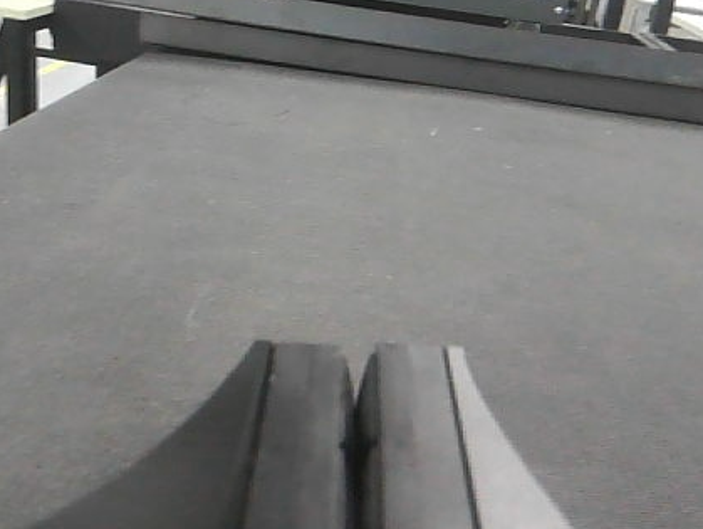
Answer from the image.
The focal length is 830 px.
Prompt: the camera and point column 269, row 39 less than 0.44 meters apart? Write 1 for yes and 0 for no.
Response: 0

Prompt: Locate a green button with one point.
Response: I don't see any green button in this image.

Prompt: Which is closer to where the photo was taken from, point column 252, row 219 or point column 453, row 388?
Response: Point column 453, row 388

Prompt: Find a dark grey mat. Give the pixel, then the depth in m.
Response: column 326, row 210, 0.594 meters

